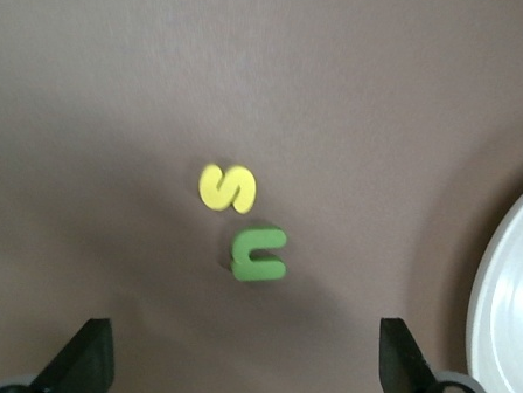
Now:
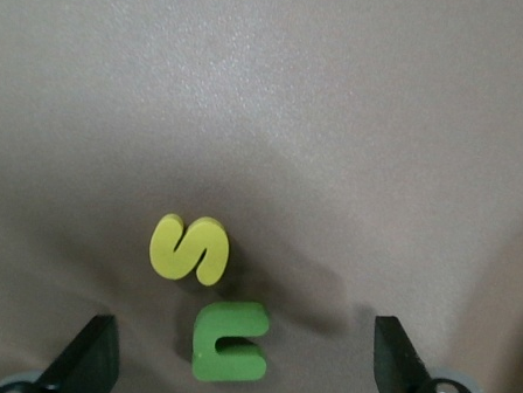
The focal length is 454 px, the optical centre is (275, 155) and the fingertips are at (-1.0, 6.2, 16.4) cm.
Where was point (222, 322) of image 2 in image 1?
[253, 238]
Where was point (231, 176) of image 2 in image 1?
[254, 134]
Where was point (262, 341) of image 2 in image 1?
[282, 251]
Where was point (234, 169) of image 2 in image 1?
[255, 129]
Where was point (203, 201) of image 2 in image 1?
[234, 154]
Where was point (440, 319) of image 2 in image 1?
[407, 233]
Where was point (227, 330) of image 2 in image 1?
[256, 244]
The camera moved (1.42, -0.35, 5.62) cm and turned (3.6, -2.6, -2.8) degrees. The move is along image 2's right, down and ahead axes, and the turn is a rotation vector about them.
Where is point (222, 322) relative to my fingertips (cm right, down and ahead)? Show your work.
Same point in image 1: (253, 238)
Lens distortion: small
Corrected for the turn = (253, 238) rotated by (-3.6, 2.6, 2.8) degrees = (269, 267)
Shift in y = 267 - 322 = -55 px
Pixels from centre = 267 - 155 = 112 px
Depth = (focal length * move down - pixels from centre * move ahead) / shift = (454 * (-0.35) - 112 * 5.62) / (-55) = (-158.9 - 629.44) / (-55) = -788.34 / (-55) = 14.3 cm
Right of the camera = (x - centre x) * depth / focal length = (222 - 275) * 14.3 / 454 = -1.7 cm
Down from the camera = (y - centre y) * depth / focal length = (322 - 155) * 14.3 / 454 = 5.3 cm
From the fingertips = (right, down, depth) - fingertips = (-1.7, 5.3, 14.3) - (-1.0, 6.2, 16.4) = (-0.7, -0.9, -2.1) cm
Between the fingers? maybe
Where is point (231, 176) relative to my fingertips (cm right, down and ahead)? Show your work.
Same point in image 1: (254, 134)
Lens distortion: small
Corrected for the turn = (254, 134) rotated by (-3.6, 2.6, 2.8) degrees = (275, 162)
Shift in x = 275 - 231 = 44 px
Pixels from centre = 275 - 275 = 0 px
Depth = (focal length * move right - pixels from centre * move ahead) / shift = (454 * 1.42 - 0 * 5.62) / 44 = (644.68 - 0) / 44 = 644.68 / 44 = 14.7 cm
Right of the camera = (x - centre x) * depth / focal length = (231 - 275) * 14.7 / 454 = -1.4 cm
Down from the camera = (y - centre y) * depth / focal length = (176 - 155) * 14.7 / 454 = 0.7 cm
From the fingertips = (right, down, depth) - fingertips = (-1.4, 0.7, 14.7) - (-1.0, 6.2, 16.4) = (-0.4, -5.5, -1.7) cm
Between the fingers? no
